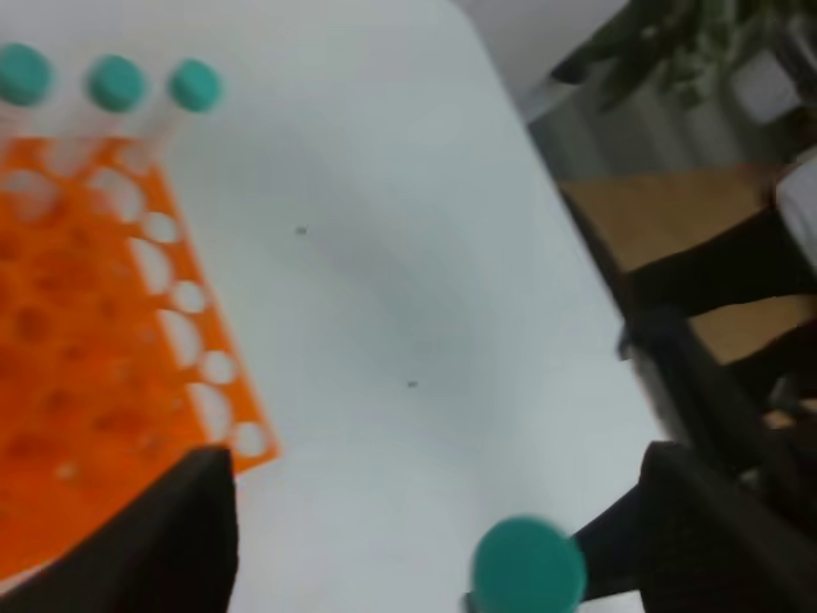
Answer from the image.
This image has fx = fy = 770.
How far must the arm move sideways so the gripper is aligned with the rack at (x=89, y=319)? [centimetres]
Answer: Should be 13.7 centimetres left.
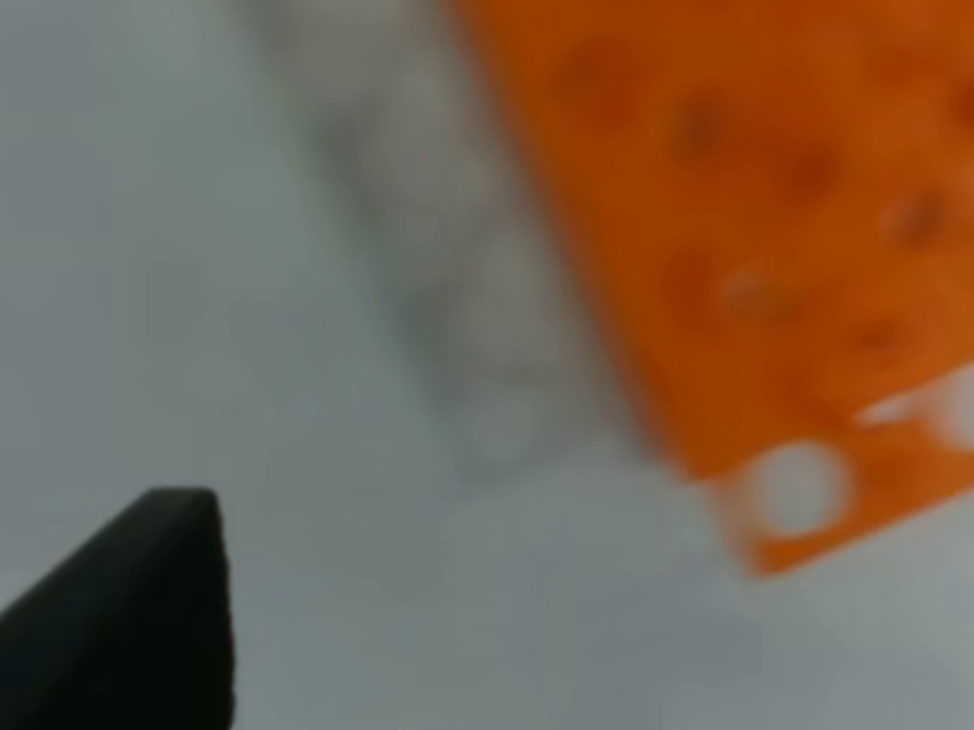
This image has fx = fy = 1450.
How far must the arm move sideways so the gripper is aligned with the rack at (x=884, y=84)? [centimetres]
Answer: Should be 4.8 centimetres right.
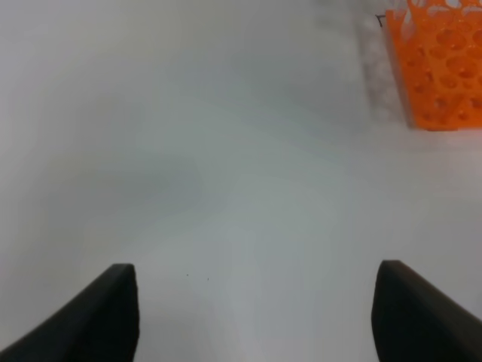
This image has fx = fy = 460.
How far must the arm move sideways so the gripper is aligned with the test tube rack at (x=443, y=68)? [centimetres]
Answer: Should be 18.3 centimetres right.
